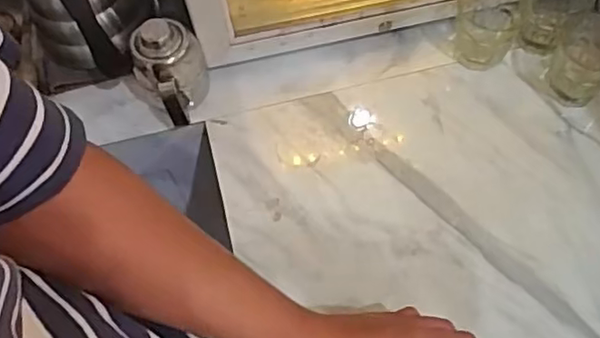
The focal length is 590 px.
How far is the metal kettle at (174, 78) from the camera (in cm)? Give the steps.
Opposite edges: (174, 19), (174, 125)
Real span ~ 11.4 cm
Span in the image = 125 - 19 = 106 px
Distance from the camera = focal length * real span / span in the image = 590 * 11.4 / 106 = 63.5 cm
